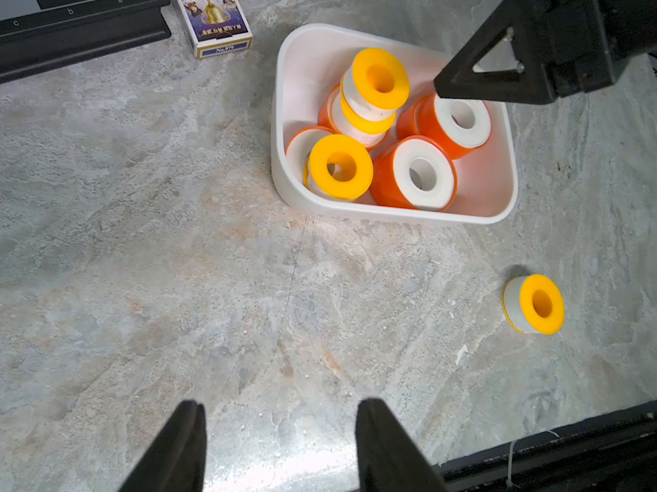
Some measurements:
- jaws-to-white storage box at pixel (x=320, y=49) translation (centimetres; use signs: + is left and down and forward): -3.8, -7.2, 30.9
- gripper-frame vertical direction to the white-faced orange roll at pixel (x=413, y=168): down
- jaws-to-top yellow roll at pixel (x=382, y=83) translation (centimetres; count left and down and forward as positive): -9.6, -4.5, 28.5
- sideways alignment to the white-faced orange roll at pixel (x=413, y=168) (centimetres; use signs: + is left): -12.9
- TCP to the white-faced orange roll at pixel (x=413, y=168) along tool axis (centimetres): 26.0
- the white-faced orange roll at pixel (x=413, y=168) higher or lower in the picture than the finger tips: higher
